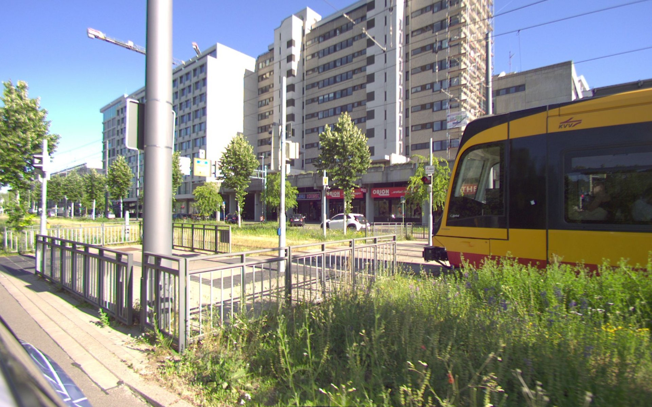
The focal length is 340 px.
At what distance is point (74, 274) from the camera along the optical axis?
26.6ft

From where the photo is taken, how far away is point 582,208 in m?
5.51

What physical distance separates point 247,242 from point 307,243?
2902 millimetres

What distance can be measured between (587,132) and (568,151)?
369 mm

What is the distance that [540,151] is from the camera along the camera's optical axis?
580cm

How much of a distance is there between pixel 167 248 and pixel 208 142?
183ft

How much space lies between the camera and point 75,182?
51055mm

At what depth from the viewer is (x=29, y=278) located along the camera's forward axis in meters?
7.73

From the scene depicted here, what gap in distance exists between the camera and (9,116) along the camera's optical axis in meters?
15.3

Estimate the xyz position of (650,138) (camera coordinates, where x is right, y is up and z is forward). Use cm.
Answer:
(472, 89, 486)

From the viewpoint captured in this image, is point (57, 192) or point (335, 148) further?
point (57, 192)

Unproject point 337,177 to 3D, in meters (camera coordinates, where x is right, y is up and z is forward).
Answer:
(0.92, 1.38, 19.14)

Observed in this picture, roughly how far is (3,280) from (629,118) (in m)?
12.2

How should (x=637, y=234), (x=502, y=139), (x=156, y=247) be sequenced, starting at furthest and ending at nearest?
(x=156, y=247)
(x=502, y=139)
(x=637, y=234)

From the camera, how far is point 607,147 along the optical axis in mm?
5156

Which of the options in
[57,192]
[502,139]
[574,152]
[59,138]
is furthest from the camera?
[57,192]

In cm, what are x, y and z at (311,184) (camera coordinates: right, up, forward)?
(-128, 229, 4517)

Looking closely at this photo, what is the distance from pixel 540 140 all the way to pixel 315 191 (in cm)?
3921

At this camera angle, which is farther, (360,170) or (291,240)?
(360,170)

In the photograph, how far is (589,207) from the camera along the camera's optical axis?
5.48 m

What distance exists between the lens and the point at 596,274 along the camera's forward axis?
5057 mm

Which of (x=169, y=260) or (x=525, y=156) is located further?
(x=169, y=260)

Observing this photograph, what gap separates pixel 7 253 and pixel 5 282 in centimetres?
530
